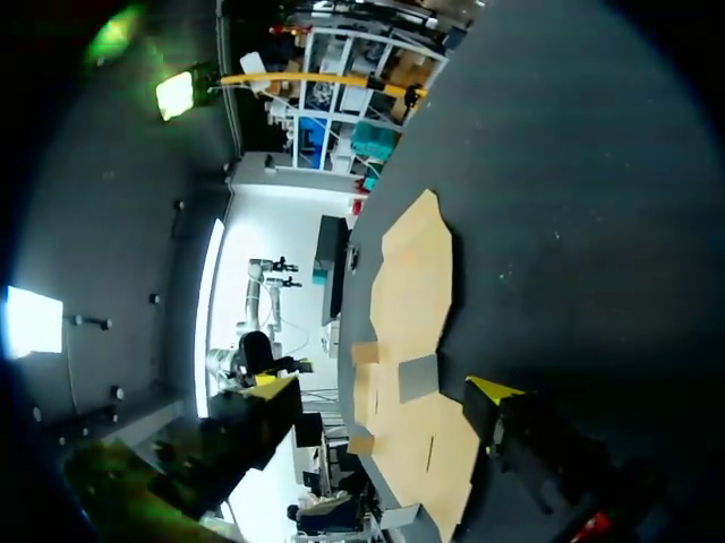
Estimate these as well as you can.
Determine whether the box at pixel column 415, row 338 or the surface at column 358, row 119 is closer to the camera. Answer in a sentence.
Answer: Looking at the box at pixel column 415, row 338 and the surface at column 358, row 119, what sits nearer the lens is the box at pixel column 415, row 338.
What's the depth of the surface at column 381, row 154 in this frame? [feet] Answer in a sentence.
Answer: The distance between the lens and the surface at column 381, row 154 is 8.0 feet.
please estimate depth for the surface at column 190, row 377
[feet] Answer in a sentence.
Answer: Relative to the camera, the surface at column 190, row 377 sits at a depth of 8.5 feet.
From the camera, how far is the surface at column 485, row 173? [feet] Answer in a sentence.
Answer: The distance from the camera to the surface at column 485, row 173 is 0.5 feet.
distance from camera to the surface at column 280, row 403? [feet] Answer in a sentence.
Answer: From the lens, the surface at column 280, row 403 is about 0.3 feet away.
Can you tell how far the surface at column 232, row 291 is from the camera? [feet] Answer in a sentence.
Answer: Judging by eye, the surface at column 232, row 291 is 9.8 feet from the camera.
